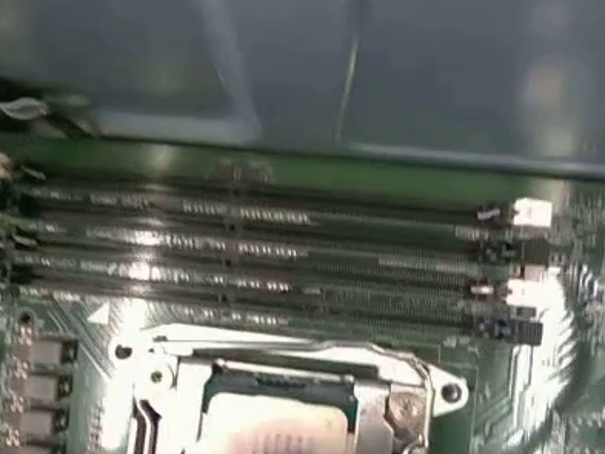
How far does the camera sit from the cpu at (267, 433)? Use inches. 7 in
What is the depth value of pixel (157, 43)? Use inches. 5 in
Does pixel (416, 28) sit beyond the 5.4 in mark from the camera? No
